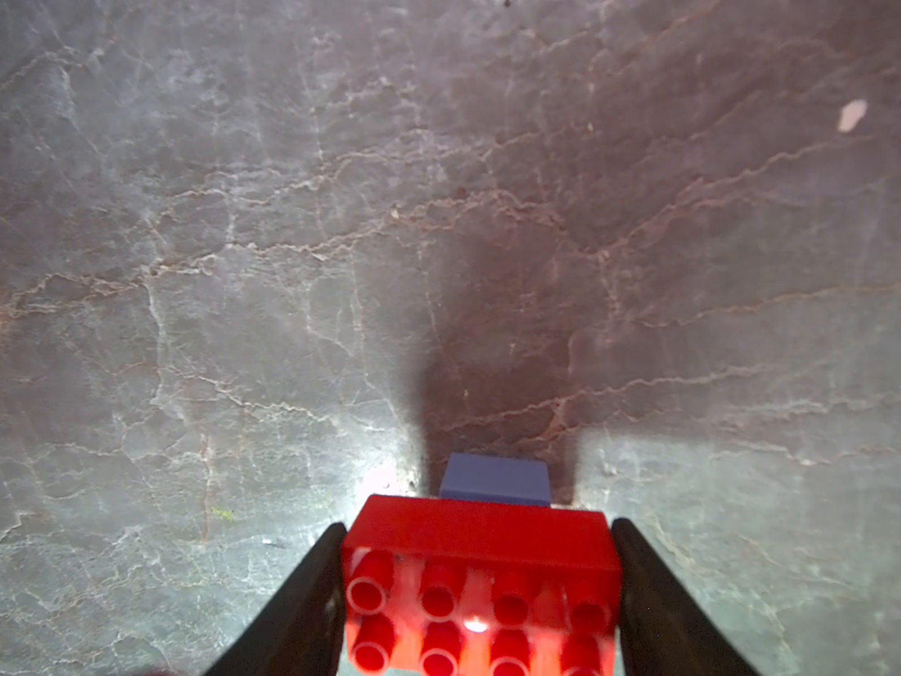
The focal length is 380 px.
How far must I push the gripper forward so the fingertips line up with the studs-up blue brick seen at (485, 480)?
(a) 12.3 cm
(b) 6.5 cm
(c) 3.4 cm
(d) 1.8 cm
d

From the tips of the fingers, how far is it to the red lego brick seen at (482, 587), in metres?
0.012 m.

